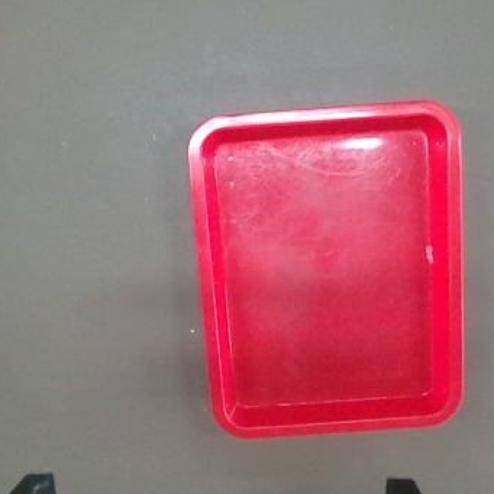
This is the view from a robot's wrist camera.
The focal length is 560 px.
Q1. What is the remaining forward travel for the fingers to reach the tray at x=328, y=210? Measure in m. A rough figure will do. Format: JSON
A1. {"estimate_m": 0.43}

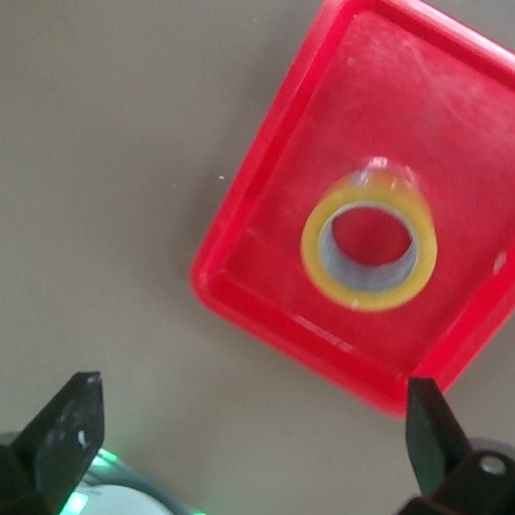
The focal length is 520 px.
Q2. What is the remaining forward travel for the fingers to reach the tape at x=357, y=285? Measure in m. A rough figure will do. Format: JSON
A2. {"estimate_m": 0.29}

